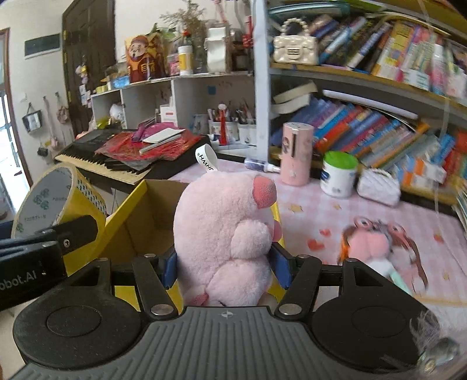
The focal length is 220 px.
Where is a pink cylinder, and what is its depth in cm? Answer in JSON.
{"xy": [296, 153], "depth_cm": 53.3}
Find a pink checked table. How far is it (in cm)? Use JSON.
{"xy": [321, 210], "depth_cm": 47.4}
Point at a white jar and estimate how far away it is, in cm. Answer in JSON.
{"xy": [339, 174], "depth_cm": 48.6}
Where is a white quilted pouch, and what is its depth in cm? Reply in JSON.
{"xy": [378, 186], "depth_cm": 46.2}
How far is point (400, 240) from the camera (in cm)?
35.8
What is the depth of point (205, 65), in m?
0.758
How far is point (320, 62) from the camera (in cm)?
50.0
